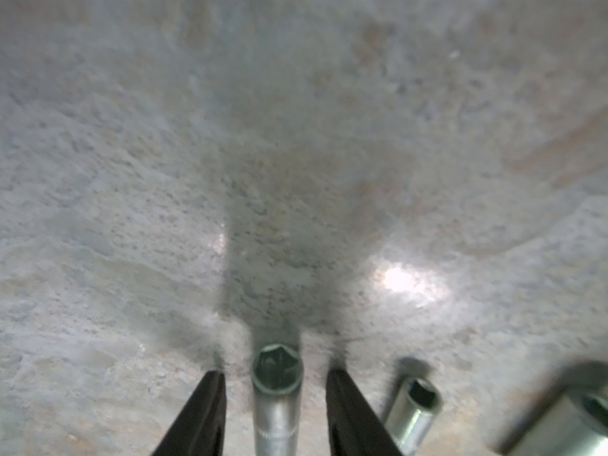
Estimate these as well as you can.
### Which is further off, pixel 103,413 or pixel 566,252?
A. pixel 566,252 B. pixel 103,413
B

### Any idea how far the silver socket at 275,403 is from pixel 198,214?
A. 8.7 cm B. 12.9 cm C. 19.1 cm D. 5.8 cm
D

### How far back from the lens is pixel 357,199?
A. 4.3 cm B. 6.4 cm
B

